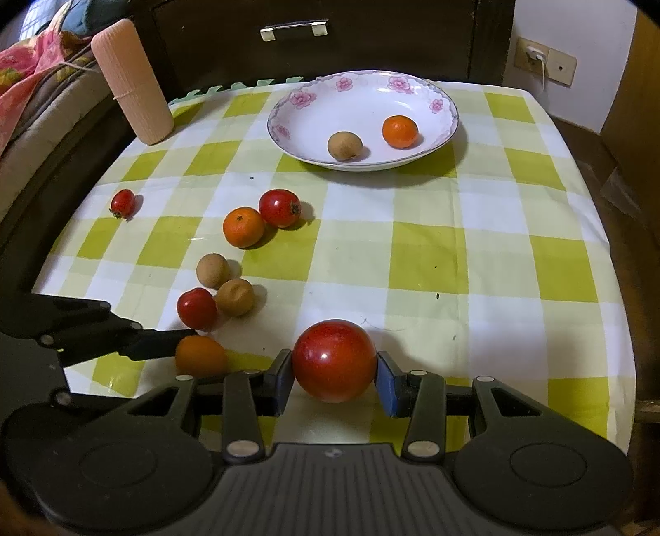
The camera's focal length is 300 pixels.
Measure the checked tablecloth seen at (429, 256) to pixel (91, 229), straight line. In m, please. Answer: 0.359
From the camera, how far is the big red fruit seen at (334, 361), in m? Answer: 0.122
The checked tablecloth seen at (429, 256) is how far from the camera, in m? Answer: 0.210
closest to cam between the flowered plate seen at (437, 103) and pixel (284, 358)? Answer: pixel (284, 358)
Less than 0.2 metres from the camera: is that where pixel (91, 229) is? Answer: Nope.
